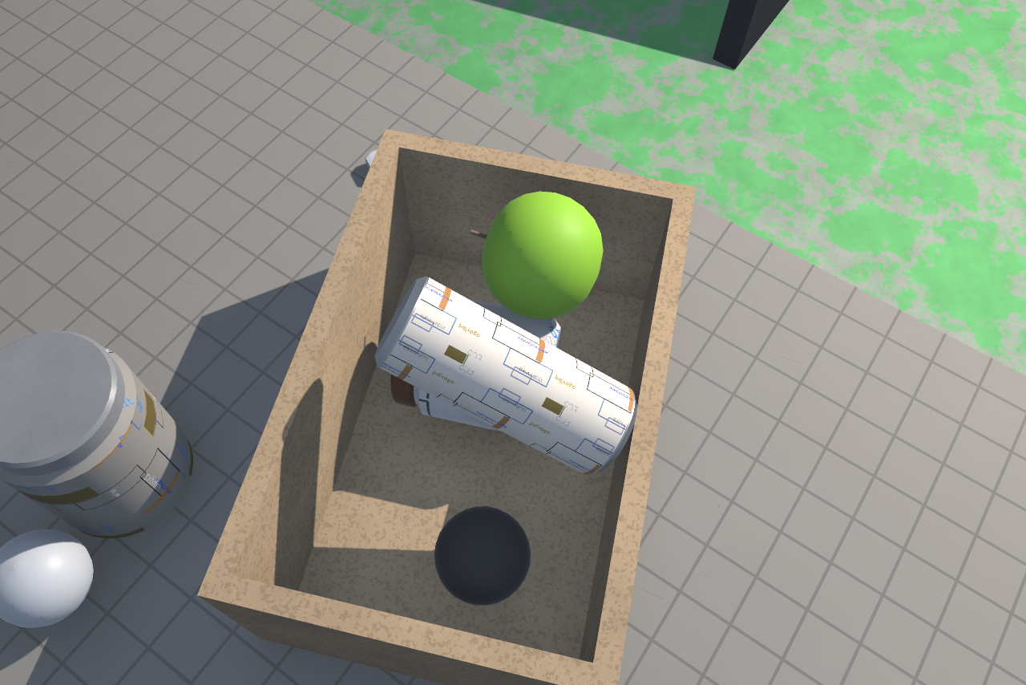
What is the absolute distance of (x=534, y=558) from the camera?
521 millimetres

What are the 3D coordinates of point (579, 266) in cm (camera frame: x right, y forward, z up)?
(3.8, 47.9, 4.3)

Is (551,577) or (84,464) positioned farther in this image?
(551,577)

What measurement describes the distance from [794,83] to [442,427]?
1365 millimetres

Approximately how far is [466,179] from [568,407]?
0.19 metres

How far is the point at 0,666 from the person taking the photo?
489 mm

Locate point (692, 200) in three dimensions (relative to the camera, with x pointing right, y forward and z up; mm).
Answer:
(110, 511, 87)

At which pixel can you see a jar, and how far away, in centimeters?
[87,436], 42.8 centimeters

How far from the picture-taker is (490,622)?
1.648 ft

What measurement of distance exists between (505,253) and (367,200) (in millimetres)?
95

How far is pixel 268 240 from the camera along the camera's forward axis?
25.11 inches

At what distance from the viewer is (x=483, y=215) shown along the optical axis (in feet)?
1.87

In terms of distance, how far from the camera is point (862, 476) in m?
0.55

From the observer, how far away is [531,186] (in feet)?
1.74

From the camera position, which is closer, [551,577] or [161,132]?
[551,577]

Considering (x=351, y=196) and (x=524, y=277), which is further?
(x=351, y=196)

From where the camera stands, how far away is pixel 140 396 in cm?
46.7

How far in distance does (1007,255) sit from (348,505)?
4.462 ft
